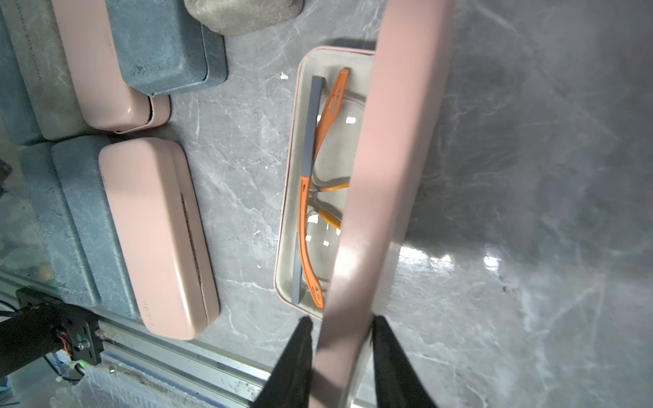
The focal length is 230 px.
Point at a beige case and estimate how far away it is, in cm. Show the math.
Position in the image: (144, 166)
Opposite edges: (136, 138), (188, 339)
Apparent size = sqrt((188 - 136)^2 + (339 - 138)^2) = 208 px
True size: about 16.2 cm
Distance from the camera = focal length * true size / apparent size = 230 * 16.2 / 208 = 17.9 cm
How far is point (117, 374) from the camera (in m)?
0.320
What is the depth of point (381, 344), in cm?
7.4
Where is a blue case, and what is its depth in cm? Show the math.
Position in the image: (171, 53)
Opposite edges: (116, 49), (222, 36)
Apparent size = sqrt((222 - 116)^2 + (49 - 36)^2) = 107 px
True size: about 7.2 cm
Distance from the camera = focal length * true size / apparent size = 230 * 7.2 / 107 = 15.5 cm
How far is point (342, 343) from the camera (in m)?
0.072
